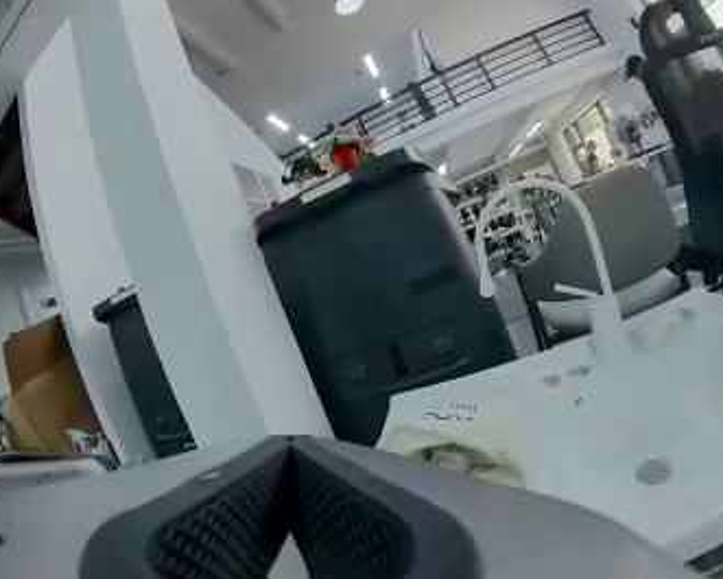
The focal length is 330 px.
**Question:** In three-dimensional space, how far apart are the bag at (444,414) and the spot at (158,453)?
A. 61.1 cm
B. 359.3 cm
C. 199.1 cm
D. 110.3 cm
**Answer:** D

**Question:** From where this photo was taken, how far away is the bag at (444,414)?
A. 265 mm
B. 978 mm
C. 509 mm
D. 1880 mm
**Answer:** C

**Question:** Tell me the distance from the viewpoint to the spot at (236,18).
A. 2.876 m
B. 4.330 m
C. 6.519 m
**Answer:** B

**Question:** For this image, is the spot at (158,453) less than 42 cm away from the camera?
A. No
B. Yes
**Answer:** A

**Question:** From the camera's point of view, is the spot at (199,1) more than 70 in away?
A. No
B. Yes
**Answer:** B

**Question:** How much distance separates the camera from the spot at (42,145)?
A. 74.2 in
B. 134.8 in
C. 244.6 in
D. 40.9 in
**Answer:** D

